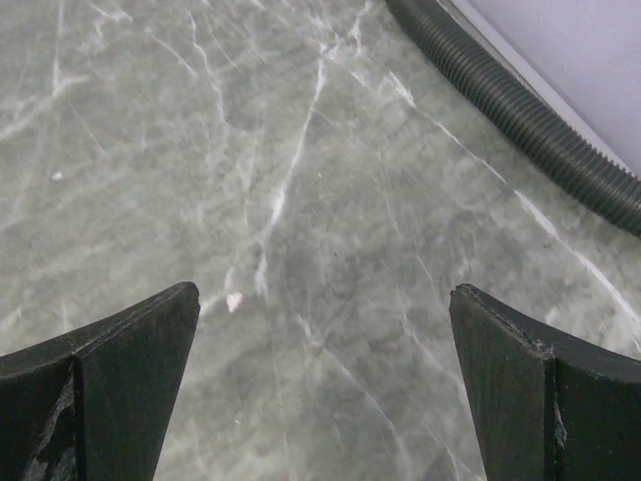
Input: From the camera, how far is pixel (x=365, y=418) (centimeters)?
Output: Approx. 18.2 centimeters.
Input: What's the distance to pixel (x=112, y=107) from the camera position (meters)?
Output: Approx. 0.276 meters.
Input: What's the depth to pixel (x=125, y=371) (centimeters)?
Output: Approx. 10.2 centimeters.
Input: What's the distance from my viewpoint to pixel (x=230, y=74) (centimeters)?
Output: Approx. 28.2 centimeters.
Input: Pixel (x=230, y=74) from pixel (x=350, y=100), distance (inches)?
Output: Approx. 3.2 inches.
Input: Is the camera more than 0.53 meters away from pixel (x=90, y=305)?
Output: No.
